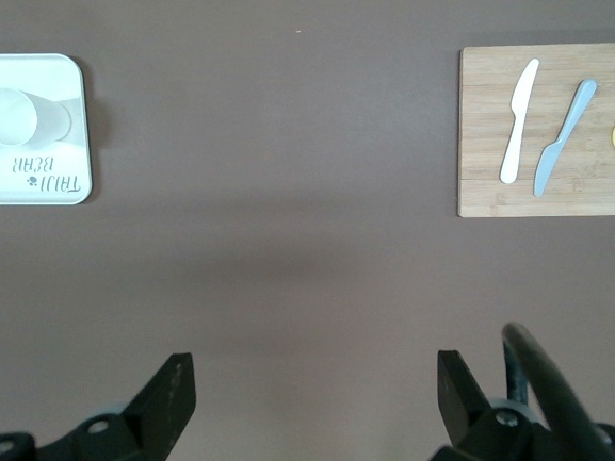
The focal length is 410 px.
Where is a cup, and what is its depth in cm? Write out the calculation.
Pixel: (33, 119)
Endpoints: (35, 96), (35, 144)
Span in pixels = 144 - 96 = 48 px
Real span: about 6.5 cm
Distance from the camera = focal length * real span / span in pixels = 410 * 6.5 / 48 = 55.5 cm
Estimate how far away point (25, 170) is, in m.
0.623
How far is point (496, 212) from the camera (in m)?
0.601
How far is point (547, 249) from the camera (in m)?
0.614
